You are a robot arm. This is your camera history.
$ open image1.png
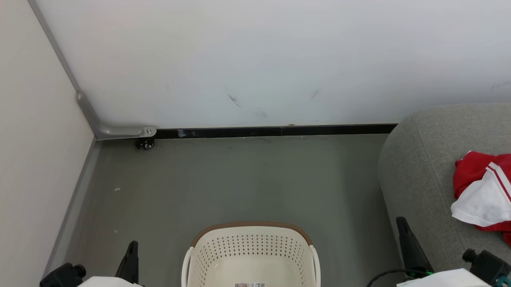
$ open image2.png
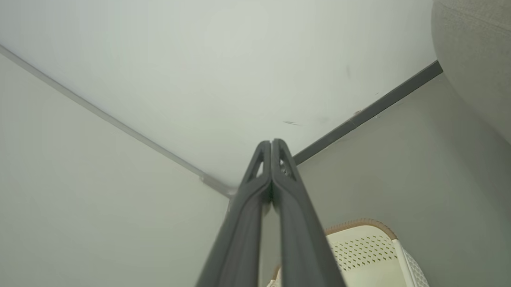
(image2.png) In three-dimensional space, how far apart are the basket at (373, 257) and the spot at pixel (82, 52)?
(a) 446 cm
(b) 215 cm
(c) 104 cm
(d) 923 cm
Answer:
c
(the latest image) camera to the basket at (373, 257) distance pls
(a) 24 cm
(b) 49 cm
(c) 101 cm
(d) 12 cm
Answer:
b
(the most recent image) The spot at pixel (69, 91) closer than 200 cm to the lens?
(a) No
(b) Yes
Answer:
b
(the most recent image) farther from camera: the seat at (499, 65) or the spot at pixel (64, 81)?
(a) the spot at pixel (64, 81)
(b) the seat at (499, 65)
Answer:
a
